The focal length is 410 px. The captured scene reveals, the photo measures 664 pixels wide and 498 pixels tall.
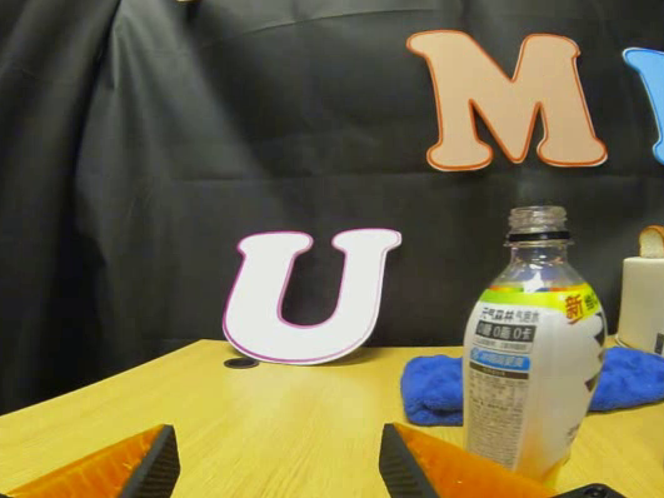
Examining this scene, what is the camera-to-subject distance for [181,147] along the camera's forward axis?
0.874 meters

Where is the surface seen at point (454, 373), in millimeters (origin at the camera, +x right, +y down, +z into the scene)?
(152, 169, 451)

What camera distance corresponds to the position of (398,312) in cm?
80.2

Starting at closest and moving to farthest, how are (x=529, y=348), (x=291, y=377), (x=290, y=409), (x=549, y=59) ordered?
(x=529, y=348) → (x=290, y=409) → (x=291, y=377) → (x=549, y=59)

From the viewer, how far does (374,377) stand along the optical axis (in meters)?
0.572

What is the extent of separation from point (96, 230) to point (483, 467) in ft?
2.949

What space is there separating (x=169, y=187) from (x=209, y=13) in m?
0.560

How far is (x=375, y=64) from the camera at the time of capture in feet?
2.494

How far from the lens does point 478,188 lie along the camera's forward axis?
0.741m

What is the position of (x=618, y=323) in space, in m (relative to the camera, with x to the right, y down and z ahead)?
(0.615, 0.173, 0.683)

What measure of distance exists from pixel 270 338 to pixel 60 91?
807mm

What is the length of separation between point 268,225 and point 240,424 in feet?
1.807

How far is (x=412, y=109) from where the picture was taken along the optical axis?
2.477ft

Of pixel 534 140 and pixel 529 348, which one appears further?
pixel 534 140

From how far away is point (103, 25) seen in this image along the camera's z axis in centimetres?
83.6

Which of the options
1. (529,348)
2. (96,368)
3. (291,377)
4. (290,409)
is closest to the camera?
(529,348)

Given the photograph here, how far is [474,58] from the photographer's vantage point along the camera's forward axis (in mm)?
692

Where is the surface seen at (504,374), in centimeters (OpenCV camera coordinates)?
(7.0, 5.6, 14.3)

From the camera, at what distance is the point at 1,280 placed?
1.897 ft

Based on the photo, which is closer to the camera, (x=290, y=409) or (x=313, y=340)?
(x=290, y=409)

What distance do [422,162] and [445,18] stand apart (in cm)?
38.4

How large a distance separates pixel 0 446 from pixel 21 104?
774 mm

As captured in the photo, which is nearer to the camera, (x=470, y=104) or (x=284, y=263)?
(x=470, y=104)
